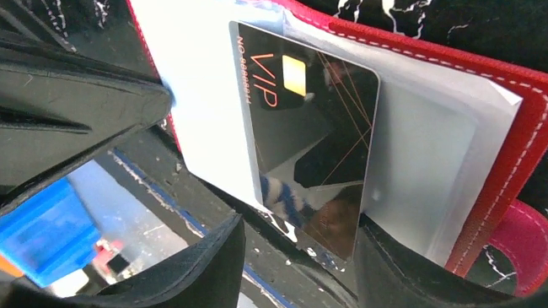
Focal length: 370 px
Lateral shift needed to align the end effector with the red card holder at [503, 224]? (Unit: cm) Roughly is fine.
6 centimetres to the right to line up with the red card holder.
